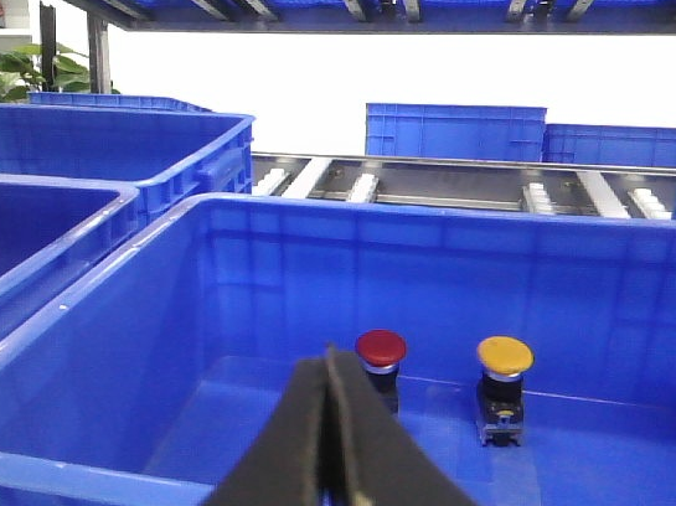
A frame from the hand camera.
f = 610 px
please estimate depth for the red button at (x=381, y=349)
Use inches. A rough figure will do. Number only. 18
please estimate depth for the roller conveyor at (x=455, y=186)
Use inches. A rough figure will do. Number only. 47
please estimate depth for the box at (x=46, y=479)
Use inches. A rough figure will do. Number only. 9
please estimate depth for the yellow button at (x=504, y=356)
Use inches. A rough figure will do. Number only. 17
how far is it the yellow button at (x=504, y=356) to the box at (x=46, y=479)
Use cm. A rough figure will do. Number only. 32
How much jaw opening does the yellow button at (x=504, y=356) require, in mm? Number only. 39
